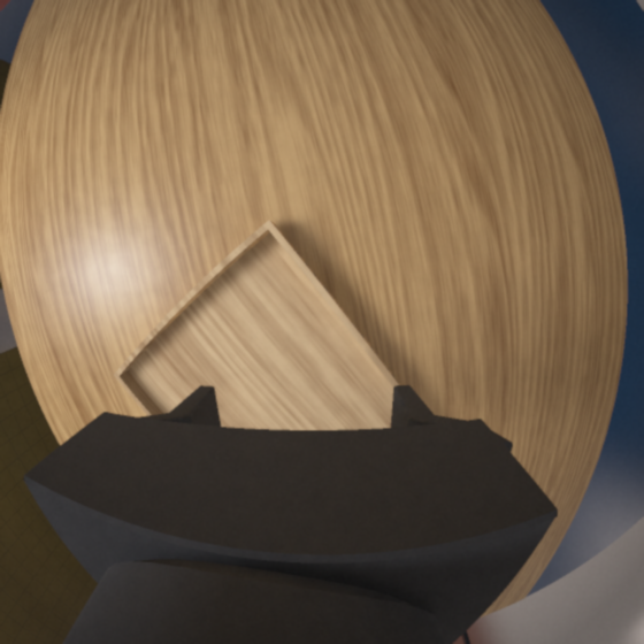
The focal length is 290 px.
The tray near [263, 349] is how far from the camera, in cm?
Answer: around 17.9 cm
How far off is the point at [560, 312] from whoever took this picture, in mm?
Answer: around 175 mm
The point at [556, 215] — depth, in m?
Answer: around 0.159 m
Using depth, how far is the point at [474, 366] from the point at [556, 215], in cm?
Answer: around 13.1 cm
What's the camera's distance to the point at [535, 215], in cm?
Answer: around 16.0 cm
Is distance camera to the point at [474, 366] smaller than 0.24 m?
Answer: yes
